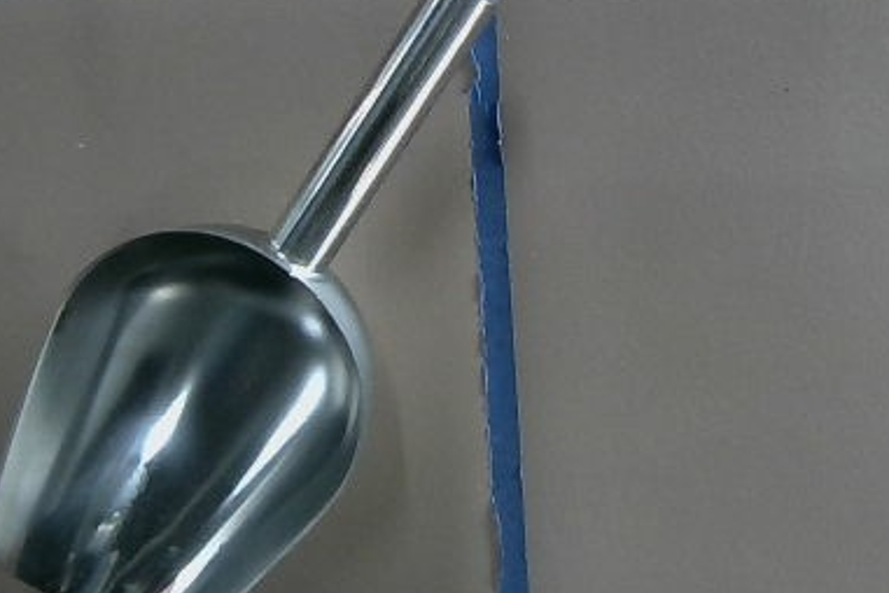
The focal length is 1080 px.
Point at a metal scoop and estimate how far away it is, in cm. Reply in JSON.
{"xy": [190, 421], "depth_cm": 31.6}
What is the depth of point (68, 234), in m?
0.355
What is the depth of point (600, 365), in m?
0.345
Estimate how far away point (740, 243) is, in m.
0.343
